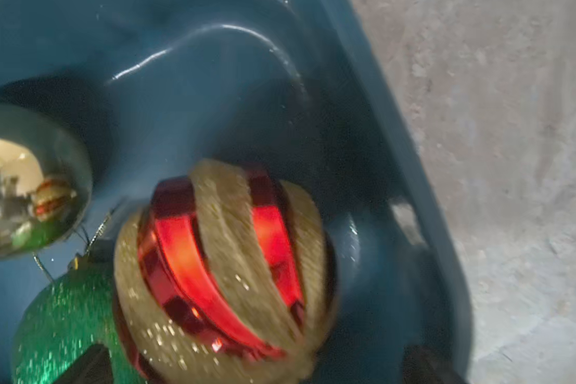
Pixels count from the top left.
**Question:** How far should the end effector advance along its axis to be level with the green ornament at (x=67, y=321)? (Unit: cm) Number only.
**Answer:** 2.9

**Question:** For the next grasp on the green ornament at (x=67, y=321), shift left or shift right?
**Answer:** left

